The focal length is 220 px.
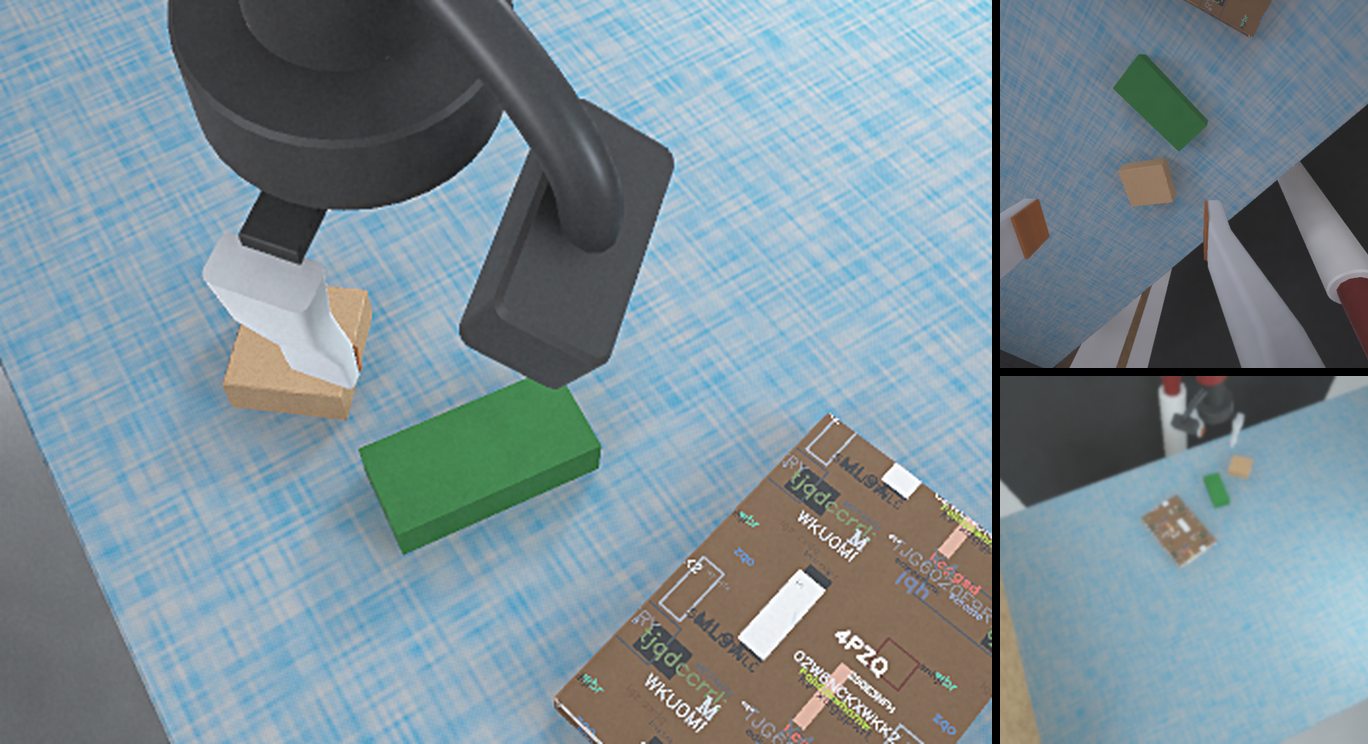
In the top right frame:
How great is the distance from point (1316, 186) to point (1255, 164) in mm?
356

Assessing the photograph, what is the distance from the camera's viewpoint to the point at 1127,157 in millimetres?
323

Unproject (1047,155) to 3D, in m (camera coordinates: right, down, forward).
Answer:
(-0.198, -0.044, 0.342)

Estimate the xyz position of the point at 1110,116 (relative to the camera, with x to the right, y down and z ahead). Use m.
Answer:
(-0.093, -0.089, 0.296)

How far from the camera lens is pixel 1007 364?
69.6 cm

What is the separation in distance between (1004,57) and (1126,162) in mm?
187

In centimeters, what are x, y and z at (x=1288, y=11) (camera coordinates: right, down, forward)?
(10.5, -17.2, 21.0)

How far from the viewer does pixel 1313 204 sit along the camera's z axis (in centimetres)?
49.1

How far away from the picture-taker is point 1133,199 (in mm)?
327

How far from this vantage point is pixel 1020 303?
1.849 ft

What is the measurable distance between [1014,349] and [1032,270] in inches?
15.32

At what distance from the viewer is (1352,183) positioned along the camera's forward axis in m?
0.599

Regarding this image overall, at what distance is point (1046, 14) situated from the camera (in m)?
0.249

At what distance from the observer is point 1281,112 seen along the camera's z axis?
10.17 inches

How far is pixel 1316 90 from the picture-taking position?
240 mm
